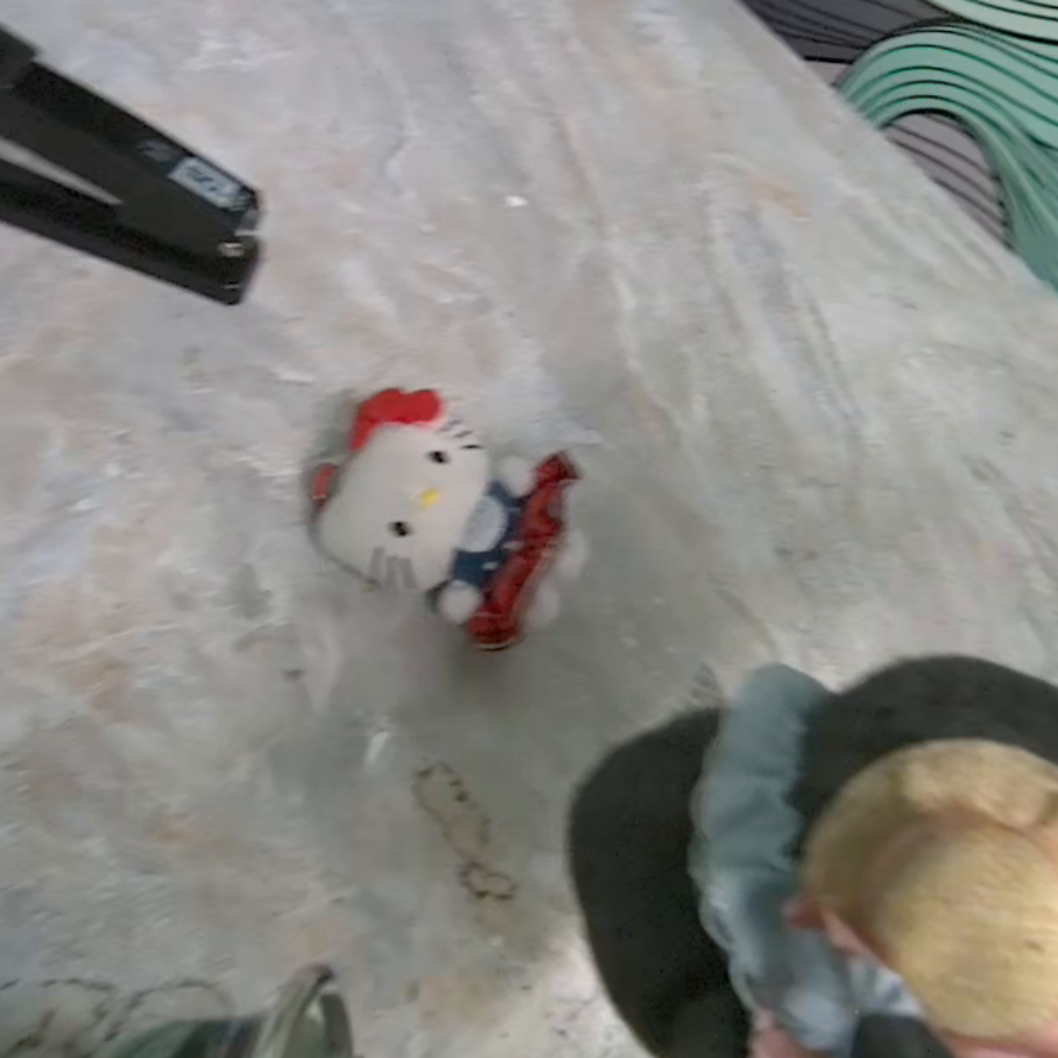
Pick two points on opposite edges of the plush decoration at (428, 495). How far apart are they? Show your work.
Physical span ≈ 8.3 cm
Opposite edges: (348, 449), (572, 579)
Span in pixels = sqrt((572 - 348)^2 + (579 - 449)^2) = 259 px
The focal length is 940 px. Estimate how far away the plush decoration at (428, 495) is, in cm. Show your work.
Depth = focal length * physical span / span in pixels = 940 * 8.3 / 259 = 30.1 cm
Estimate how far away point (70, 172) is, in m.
0.332
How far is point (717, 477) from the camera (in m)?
0.404
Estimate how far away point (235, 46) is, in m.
0.447
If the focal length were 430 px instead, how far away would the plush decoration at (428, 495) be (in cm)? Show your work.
Depth = focal length * physical span / span in pixels = 430 * 8.3 / 259 = 13.8 cm
